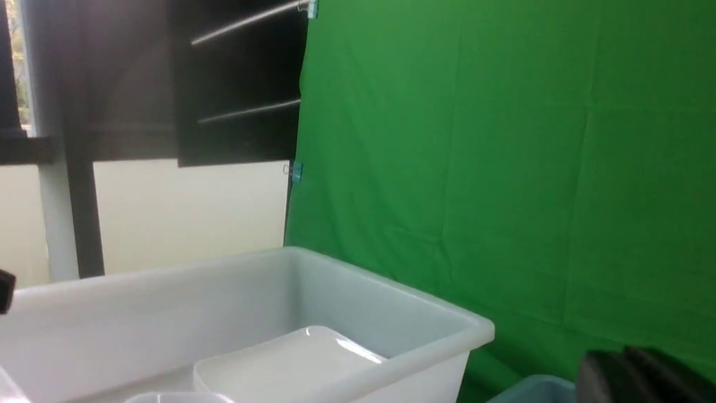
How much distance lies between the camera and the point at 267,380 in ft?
2.69

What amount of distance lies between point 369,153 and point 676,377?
33.95 inches

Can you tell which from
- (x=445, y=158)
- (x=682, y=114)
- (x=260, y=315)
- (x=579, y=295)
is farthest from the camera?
(x=260, y=315)

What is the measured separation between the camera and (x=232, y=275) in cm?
93.0

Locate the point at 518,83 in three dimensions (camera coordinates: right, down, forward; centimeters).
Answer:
(19.6, -14.3, 77.4)

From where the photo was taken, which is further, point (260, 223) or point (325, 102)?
point (260, 223)

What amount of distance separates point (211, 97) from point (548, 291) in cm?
69.5

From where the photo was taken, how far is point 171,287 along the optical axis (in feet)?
2.83

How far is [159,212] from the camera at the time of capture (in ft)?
4.11

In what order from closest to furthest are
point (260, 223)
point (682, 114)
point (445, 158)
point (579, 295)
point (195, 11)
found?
1. point (682, 114)
2. point (579, 295)
3. point (445, 158)
4. point (195, 11)
5. point (260, 223)

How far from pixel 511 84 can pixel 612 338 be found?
32.6cm

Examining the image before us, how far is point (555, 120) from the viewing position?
74.5 cm

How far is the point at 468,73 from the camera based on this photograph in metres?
0.82

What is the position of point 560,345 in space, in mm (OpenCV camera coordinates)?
(248, 177, 760)

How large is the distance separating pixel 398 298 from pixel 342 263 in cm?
13.0

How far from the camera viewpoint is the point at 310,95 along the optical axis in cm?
102.6

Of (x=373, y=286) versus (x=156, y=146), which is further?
(x=156, y=146)

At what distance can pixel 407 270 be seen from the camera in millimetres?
916

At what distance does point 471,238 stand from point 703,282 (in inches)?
11.22

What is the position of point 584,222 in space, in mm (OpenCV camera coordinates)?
(264, 24, 729)

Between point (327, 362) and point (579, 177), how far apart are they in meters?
0.41

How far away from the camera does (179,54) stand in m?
1.15

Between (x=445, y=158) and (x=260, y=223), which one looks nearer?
(x=445, y=158)
